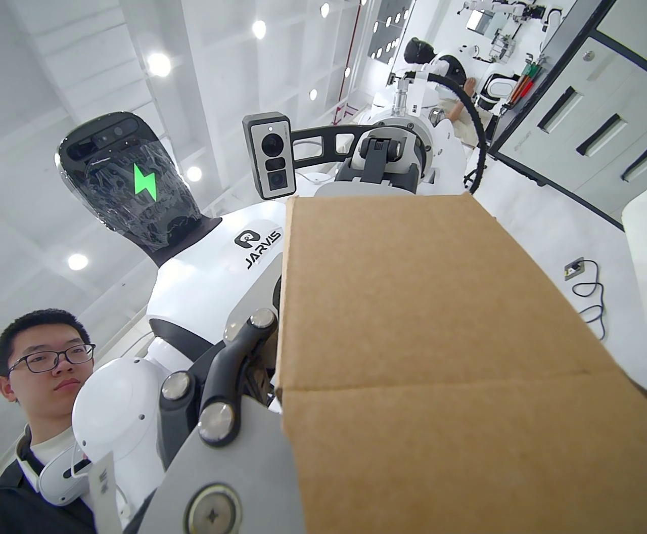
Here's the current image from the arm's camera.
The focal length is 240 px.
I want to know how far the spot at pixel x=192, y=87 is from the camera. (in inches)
Around 146 inches
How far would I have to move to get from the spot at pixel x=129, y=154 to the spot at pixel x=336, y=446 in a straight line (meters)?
Around 0.48 meters
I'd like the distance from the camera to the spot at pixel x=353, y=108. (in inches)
Around 273 inches
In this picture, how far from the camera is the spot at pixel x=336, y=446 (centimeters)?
Around 5 centimeters
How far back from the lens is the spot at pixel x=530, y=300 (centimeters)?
Around 7 centimeters
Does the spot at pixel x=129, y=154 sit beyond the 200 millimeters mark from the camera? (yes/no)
Yes
